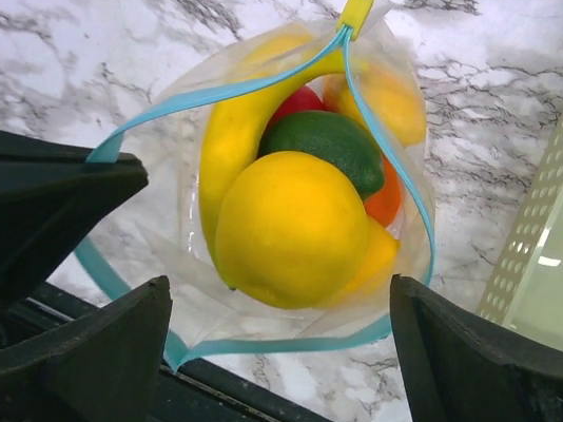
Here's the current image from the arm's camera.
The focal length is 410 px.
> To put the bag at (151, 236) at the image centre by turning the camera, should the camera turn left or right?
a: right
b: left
b
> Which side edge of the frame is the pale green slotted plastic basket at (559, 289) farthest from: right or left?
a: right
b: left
b
